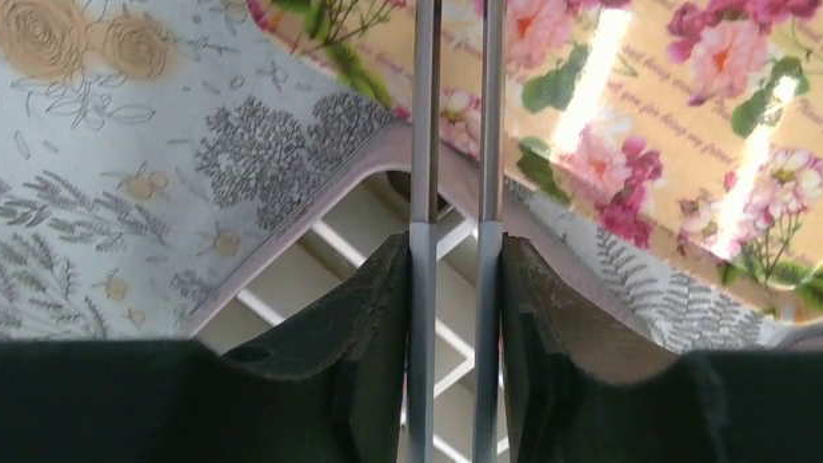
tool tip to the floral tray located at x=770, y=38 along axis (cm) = 10.9
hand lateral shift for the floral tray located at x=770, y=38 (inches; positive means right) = 4.9
